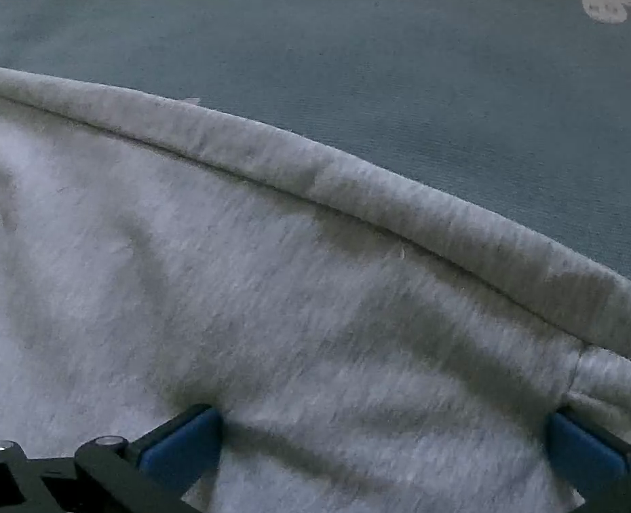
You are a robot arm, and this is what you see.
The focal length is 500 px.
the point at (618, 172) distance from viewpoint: 150 mm
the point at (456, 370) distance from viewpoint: 125 mm
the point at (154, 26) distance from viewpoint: 221 mm
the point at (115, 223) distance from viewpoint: 156 mm
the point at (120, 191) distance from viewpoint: 166 mm
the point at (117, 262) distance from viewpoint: 147 mm
